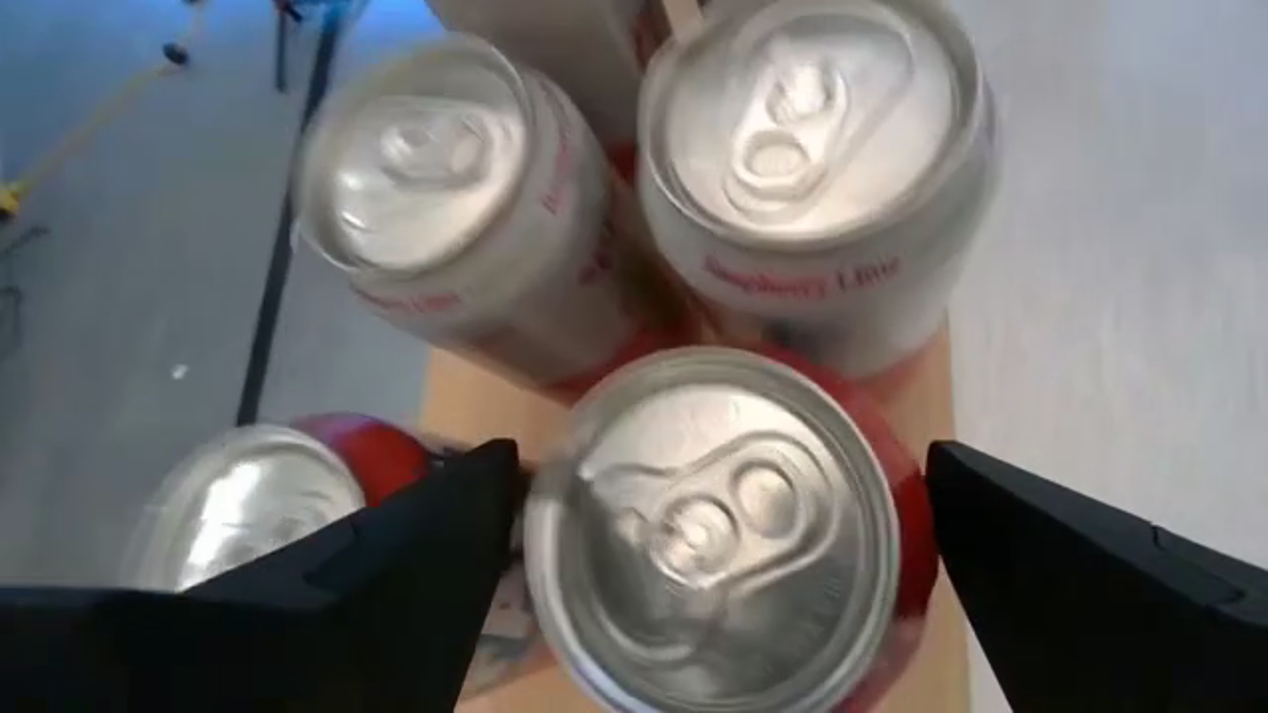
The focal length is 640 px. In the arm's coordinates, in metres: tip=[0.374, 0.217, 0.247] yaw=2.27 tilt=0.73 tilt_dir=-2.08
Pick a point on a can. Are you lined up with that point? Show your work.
Can: pixel (734, 551)
Where the gripper would land if lowered straight down: (699, 474)
Gap right in the image ≈ 0.008 m
Gap up in the image ≈ -0.013 m
Image right, in the arm's axes = (cos(yaw), sin(yaw)) = (cos(2.27), sin(2.27)) = (-0.644, 0.765)
Image up, in the arm's axes = (-sin(yaw), cos(yaw)) = (-0.765, -0.644)
Move = gap right × image right + gap up × image up = 0.008 × (-0.644, 0.765) + (-0.013) × (-0.765, -0.644) = (0.005, 0.014) m
Target = tip + move = (0.374, 0.217) + (0.005, 0.014) = (0.379, 0.231) m
Distance to move = √(0.005² + 0.014²) = 0.015 m
Lined up (within 0.02 m)? 0.015 < 0.02, so yes
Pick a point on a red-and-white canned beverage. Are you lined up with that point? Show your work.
Red-and-white canned beverage: pixel (460, 199)
Where the gripper would land if lowered straight down: (699, 474)
Gap right in the image ≈ -0.041 m
Gap up in the image ≈ 0.053 m
Image right, in the arm's axes = (cos(yaw), sin(yaw)) = (cos(2.27), sin(2.27)) = (-0.644, 0.765)
Image up, in the arm's axes = (-sin(yaw), cos(yaw)) = (-0.765, -0.644)
Move = gap right × image right + gap up × image up = -0.041 × (-0.644, 0.765) + 0.053 × (-0.765, -0.644) = (-0.014, -0.065) m
Target = tip + move = (0.374, 0.217) + (-0.014, -0.065) = (0.360, 0.152) m
Distance to move = √((-0.014)² + (-0.065)²) = 0.066 m
Lined up (within 0.02 m)? 0.066 ≥ 0.02, so no
